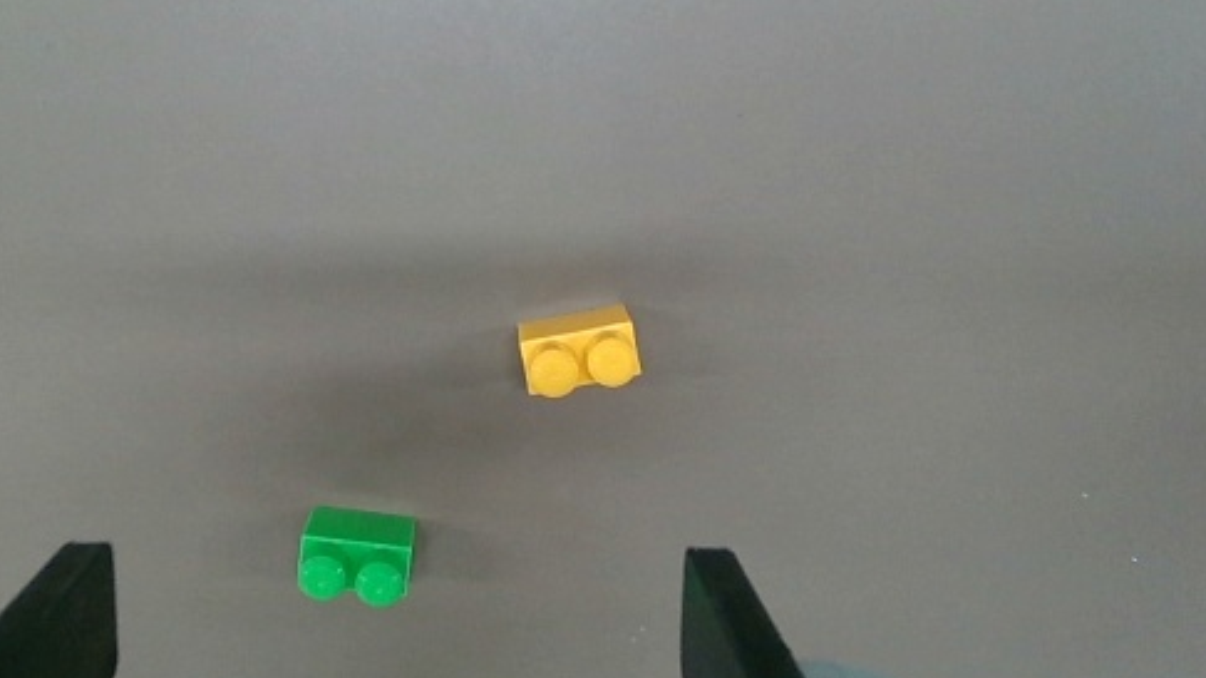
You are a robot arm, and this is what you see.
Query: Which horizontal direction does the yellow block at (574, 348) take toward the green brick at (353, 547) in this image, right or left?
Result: Left
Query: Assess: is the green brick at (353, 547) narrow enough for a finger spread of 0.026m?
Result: No
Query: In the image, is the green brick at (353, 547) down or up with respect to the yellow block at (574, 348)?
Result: Down
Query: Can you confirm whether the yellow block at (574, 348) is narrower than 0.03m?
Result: No
